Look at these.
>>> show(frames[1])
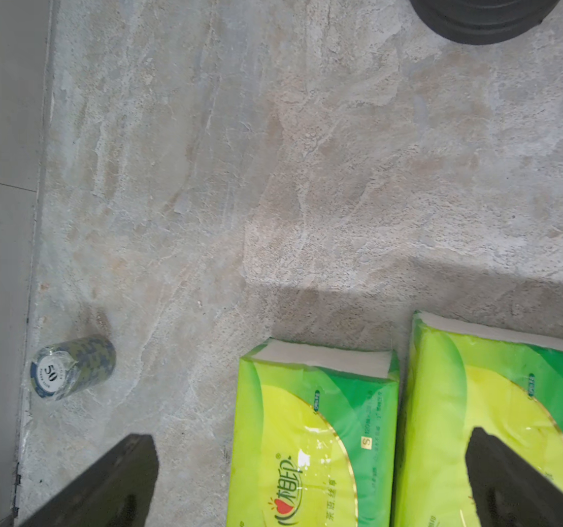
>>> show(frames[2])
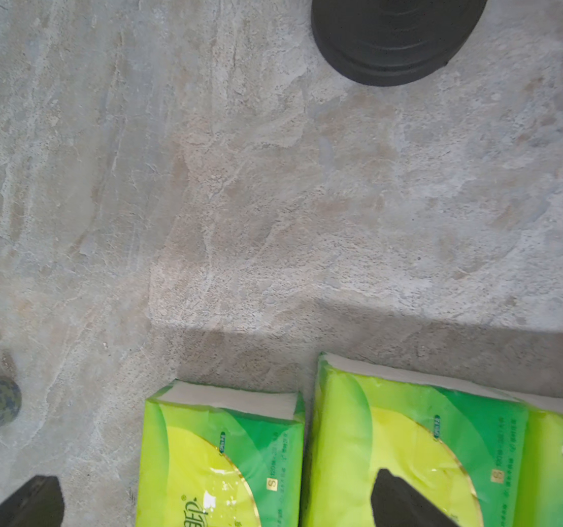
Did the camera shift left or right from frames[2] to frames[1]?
Left.
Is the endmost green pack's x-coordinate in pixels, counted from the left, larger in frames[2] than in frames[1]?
No.
